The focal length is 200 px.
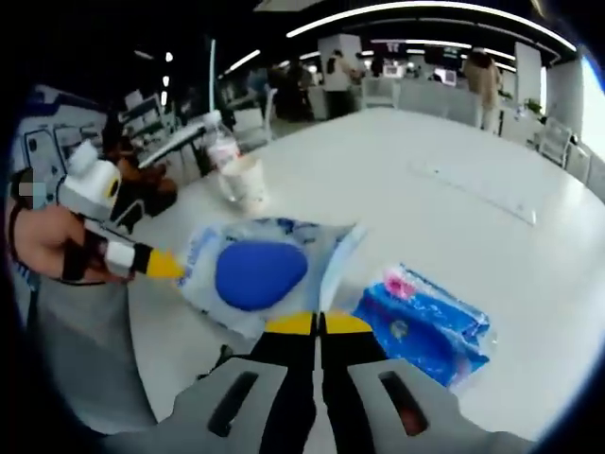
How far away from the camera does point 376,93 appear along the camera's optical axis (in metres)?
2.325

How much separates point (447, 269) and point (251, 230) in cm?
23.5

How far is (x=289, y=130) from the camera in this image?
11.045 ft

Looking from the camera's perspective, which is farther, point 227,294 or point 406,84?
point 406,84

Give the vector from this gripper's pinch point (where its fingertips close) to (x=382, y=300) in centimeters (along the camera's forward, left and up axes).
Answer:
(2.5, -4.8, -1.1)

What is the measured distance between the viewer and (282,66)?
327.1 cm

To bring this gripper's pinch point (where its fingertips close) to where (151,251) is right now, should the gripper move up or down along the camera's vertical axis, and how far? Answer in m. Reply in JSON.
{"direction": "up", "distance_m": 0.024}

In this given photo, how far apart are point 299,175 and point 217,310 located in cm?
30.8

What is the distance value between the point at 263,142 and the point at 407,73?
9.562ft

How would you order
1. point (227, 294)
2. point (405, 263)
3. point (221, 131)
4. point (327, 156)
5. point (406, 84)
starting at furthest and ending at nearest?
point (406, 84) > point (327, 156) > point (221, 131) > point (405, 263) > point (227, 294)

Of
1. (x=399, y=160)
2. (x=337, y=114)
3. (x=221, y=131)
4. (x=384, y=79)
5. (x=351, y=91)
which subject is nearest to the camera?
(x=221, y=131)

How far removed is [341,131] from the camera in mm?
615

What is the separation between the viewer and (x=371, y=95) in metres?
2.360

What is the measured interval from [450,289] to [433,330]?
0.065 meters

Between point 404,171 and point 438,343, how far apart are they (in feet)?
1.051

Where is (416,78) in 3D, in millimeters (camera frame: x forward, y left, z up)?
(2349, -1721, 2360)

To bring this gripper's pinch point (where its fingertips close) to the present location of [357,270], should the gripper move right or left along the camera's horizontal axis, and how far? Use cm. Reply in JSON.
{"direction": "right", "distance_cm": 3.9}

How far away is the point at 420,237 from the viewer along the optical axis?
229mm

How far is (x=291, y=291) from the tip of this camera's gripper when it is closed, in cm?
4.9

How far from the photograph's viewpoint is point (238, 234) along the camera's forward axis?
232 mm

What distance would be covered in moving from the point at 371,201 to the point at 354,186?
0.055 metres

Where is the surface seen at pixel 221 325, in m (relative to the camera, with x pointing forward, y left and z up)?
(0.180, 0.098, -0.113)

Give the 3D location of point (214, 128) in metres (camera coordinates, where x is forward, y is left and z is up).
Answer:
(0.291, 0.170, 0.163)

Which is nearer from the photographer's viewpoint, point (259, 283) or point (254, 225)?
point (259, 283)

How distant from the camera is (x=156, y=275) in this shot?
0.517 ft

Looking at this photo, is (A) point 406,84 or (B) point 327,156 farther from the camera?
(A) point 406,84

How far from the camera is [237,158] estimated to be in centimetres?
32.6
